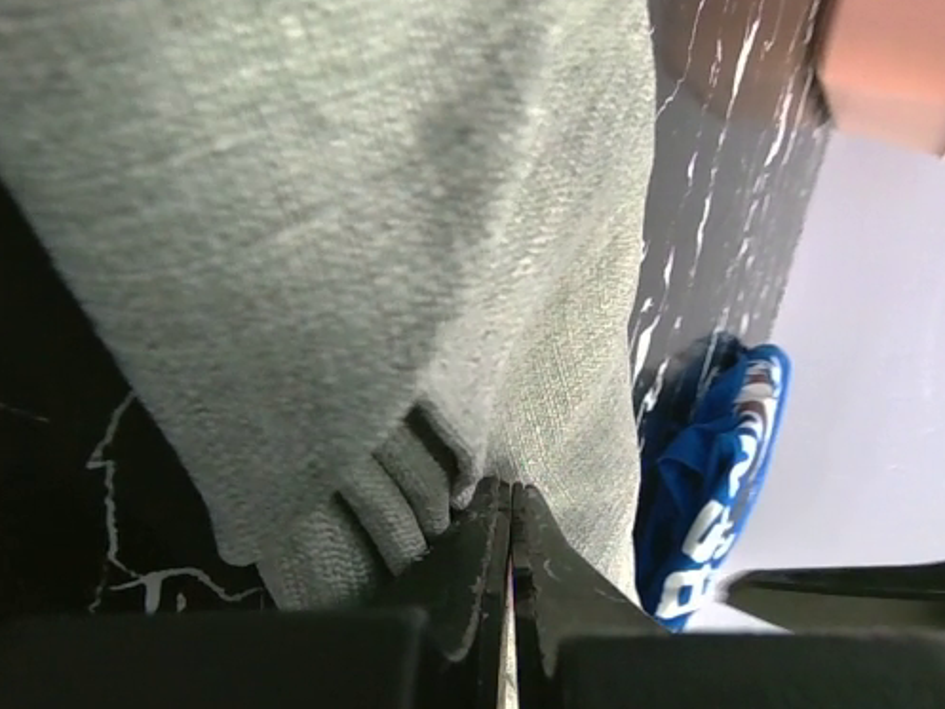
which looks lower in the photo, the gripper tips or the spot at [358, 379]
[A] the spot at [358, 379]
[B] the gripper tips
B
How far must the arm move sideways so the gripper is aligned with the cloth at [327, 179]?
0.8 inches to the left
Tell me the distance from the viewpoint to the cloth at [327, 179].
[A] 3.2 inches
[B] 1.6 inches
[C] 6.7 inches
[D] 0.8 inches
A
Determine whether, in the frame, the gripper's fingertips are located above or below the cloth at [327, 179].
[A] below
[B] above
A
